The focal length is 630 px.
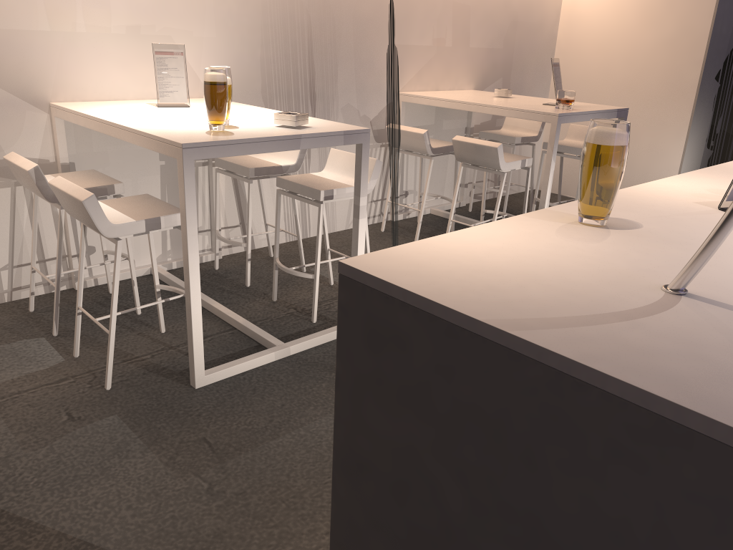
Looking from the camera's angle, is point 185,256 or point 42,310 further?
point 42,310

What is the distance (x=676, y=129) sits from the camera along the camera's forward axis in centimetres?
586

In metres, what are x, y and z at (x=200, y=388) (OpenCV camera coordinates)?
(-0.75, 0.51, 2.84)

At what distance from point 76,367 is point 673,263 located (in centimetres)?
262

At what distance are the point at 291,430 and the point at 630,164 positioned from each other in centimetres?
497

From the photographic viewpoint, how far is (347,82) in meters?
4.83

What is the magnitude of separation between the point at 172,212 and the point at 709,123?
5377 mm

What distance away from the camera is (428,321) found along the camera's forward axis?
1088 millimetres

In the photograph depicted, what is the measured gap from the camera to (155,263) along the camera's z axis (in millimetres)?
3193

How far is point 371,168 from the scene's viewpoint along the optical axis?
3.52 metres

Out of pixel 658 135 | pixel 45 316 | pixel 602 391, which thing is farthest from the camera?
pixel 658 135

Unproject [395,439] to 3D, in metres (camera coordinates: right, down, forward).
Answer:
(0.06, 0.32, 1.22)

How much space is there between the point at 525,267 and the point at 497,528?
48cm

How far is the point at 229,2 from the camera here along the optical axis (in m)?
4.00

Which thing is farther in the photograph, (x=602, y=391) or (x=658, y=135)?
(x=658, y=135)

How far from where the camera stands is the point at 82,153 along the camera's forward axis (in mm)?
3660

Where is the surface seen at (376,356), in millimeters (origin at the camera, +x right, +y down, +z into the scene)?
(18, 155, 1211)

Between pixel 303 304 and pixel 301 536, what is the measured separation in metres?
1.87

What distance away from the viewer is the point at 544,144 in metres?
5.31

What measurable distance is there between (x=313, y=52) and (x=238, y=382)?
2.66 meters

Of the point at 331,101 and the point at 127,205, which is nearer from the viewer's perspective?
the point at 127,205

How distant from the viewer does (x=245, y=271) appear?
4.25 meters

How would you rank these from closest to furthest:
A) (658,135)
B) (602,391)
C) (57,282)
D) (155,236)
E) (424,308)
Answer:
(602,391) < (424,308) < (57,282) < (155,236) < (658,135)
